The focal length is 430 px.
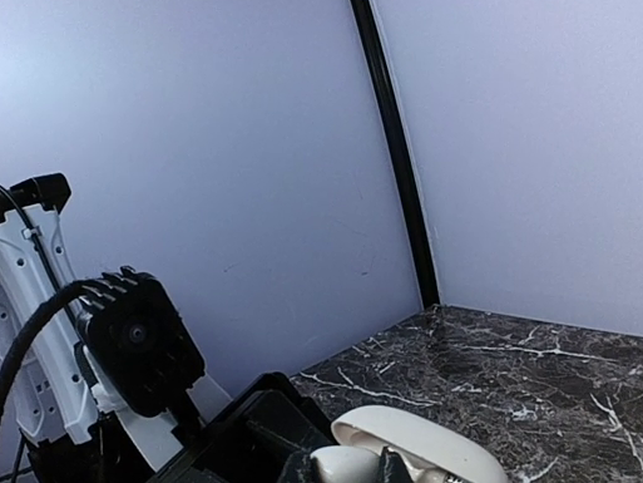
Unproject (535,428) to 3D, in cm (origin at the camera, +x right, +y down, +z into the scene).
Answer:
(24.6, 21.5, 42.1)

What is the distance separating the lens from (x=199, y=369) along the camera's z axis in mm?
165

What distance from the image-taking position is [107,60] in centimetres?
62.9

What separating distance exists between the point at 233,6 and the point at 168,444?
79.4 centimetres

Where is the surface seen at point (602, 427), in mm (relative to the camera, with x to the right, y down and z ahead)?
(311, 205, 376)

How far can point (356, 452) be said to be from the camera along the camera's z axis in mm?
88

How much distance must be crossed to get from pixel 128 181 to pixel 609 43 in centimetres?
77.1

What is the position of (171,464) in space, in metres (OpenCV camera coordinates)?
(-0.066, 0.096, 0.162)

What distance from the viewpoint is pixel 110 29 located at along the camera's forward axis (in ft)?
2.06

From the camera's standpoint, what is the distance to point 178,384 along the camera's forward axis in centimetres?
15.8

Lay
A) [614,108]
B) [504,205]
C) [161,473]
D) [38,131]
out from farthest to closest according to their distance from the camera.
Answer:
[504,205] → [38,131] → [614,108] → [161,473]

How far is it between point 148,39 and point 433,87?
545 millimetres

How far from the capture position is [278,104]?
0.79 m

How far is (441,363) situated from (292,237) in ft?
1.17

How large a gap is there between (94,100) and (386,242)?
645 millimetres

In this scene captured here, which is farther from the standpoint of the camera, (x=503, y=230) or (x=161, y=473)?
(x=503, y=230)

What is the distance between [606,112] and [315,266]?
1.920ft

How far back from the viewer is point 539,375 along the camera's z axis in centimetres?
52.4

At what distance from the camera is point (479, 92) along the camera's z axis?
708 mm

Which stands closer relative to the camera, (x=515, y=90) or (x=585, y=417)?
(x=585, y=417)

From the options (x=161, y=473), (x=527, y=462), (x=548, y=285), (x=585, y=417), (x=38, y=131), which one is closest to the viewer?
(x=161, y=473)

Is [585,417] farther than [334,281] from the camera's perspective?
No

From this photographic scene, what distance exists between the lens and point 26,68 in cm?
56.0
